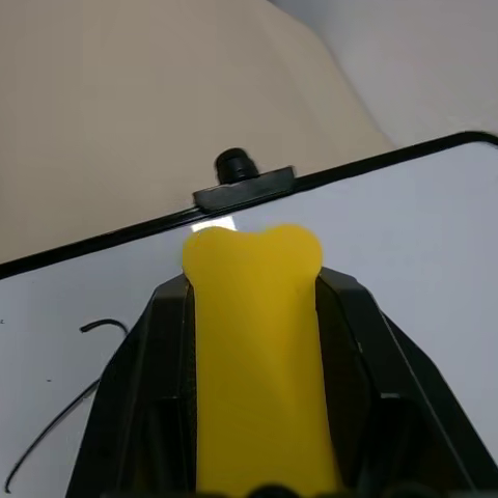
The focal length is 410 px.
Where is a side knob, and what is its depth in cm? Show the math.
Pixel: (237, 165)
Edges: (216, 169), (252, 160)
Apparent span = √((252 − 216)² + (169 − 160)²) = 37 px
True span ≈ 1.2 cm
Depth = focal length × true span / apparent span = 410 × 1.2 / 37 = 13.3 cm
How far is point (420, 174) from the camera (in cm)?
13.1
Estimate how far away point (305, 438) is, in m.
0.079
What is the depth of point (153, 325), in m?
0.075
